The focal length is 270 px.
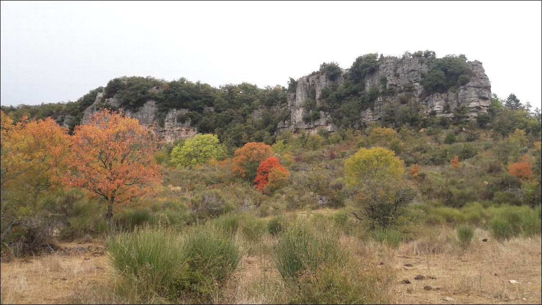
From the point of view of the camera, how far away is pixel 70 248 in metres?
7.75

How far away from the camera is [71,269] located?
200 inches

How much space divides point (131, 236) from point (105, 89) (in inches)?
2977

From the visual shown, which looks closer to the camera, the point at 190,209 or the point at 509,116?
the point at 190,209

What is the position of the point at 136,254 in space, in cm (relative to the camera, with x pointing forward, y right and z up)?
(402, -200, -151)

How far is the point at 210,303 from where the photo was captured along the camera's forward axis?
3.91 meters

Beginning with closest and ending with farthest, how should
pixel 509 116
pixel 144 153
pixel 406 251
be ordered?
pixel 406 251 < pixel 144 153 < pixel 509 116

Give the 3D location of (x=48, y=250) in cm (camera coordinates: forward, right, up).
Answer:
(655, -539, -236)

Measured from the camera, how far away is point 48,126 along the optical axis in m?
9.05

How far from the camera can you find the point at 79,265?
5.55m

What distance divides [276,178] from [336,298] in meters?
21.9

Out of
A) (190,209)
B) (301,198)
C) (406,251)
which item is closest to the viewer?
(406,251)

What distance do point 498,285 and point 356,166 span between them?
17250 mm

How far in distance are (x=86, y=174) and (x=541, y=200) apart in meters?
11.5

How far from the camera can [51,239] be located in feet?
24.0

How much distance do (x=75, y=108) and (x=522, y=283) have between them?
264 feet

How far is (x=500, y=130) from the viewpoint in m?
23.9

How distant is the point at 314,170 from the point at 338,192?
7.47 metres

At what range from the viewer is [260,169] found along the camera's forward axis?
90.1 feet

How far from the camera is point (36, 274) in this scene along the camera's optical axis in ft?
12.8

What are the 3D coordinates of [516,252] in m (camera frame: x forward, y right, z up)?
(3.84, 3.49, -1.43)

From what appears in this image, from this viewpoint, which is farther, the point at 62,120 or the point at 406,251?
the point at 62,120
